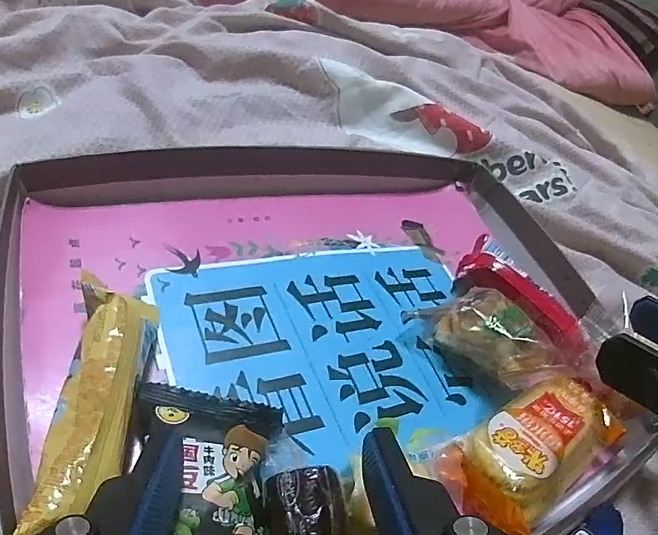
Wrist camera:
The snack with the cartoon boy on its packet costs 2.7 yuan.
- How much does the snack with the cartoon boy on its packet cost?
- 2.7 yuan
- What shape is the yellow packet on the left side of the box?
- It is long and narrow, like a bar.
- How far away from the viewer does the long yellow pack located at column 96, row 405 sit? I need it in m. Round it.
- 0.12 m
- is the cartoon boy located at column 226, row 511 further away than 0.2 m from cam
Yes or no?
- no
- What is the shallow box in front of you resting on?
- It is resting on a rumpled fabric cover with strawberry prints.
- i need the depth for the small dark wrapped candy located at column 306, row 502
I need it in m. Round it.
- 0.13 m
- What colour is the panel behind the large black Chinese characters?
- The panel behind the large black characters is blue.
